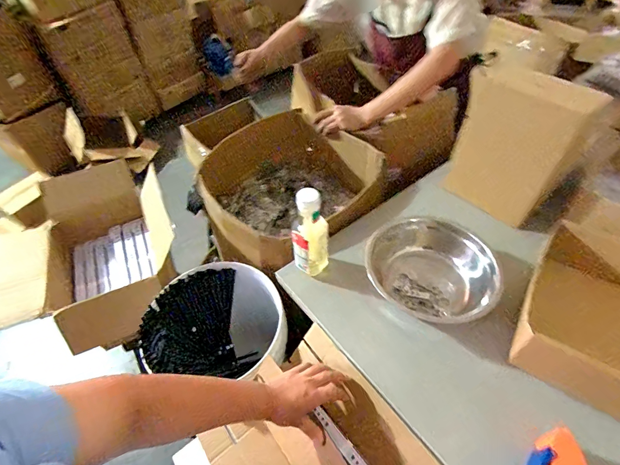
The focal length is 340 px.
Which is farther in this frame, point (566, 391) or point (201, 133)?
point (201, 133)

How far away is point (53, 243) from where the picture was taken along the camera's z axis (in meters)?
1.005

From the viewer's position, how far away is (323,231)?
67.0cm

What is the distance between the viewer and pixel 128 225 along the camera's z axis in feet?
3.524

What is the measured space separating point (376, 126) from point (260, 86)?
1.740ft

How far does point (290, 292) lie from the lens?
741 millimetres

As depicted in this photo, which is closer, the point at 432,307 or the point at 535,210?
the point at 432,307

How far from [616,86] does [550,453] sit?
142.8 cm

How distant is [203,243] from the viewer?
1.497 meters

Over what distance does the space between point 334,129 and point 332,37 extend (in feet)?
1.144

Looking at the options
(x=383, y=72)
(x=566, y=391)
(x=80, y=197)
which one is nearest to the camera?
(x=566, y=391)

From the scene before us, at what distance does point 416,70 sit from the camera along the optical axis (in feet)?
3.060

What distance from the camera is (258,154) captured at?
3.265ft

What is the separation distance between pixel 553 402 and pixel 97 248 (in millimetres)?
1132

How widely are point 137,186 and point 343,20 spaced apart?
32.40 inches

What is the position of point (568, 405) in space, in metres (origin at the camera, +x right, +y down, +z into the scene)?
(0.407, 0.273, 0.541)

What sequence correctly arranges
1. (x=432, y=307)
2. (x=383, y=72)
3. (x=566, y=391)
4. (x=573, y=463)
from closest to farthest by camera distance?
(x=573, y=463), (x=566, y=391), (x=432, y=307), (x=383, y=72)

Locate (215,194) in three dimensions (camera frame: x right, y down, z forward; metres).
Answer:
(-0.275, -0.111, 0.998)

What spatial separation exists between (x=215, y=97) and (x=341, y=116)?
48.4cm

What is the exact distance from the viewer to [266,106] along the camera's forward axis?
1408mm

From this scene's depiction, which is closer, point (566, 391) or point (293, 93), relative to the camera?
point (566, 391)

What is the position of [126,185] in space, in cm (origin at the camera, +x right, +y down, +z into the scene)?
(-52.5, -13.4, 97.9)

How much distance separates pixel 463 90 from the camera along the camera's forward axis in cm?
107.3
